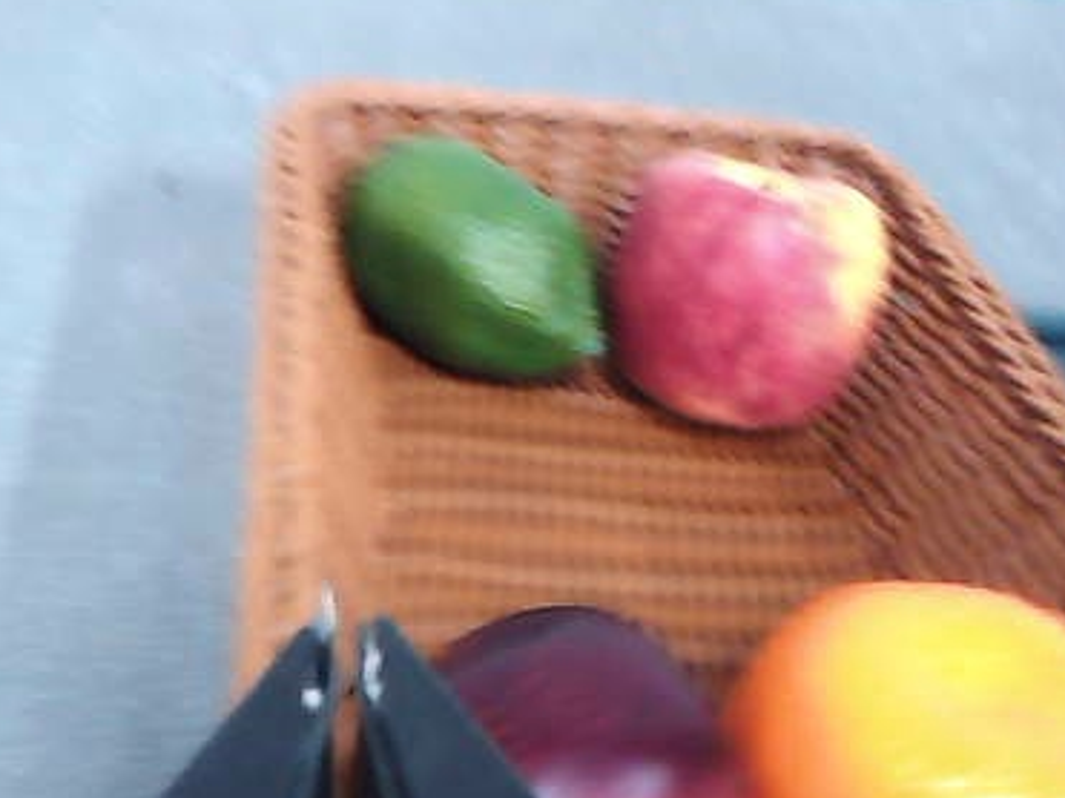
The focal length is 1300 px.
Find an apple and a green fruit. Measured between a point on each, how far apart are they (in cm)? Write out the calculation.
Apple: at (753, 271), depth ≈ 33.0 cm
Green fruit: at (472, 265), depth ≈ 34.8 cm
Difference in the image plane ≈ 6.9 cm
Depth difference = 34.8 - 33.0 = 1.8 cm
Total distance = √(difference in the image plane² + depth difference²) = √(6.9² + 1.8²) = 7.1 cm
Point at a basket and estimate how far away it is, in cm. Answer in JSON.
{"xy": [452, 506], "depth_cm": 33.5}
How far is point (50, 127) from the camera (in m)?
0.487
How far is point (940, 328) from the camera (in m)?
0.352
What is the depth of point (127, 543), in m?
0.328
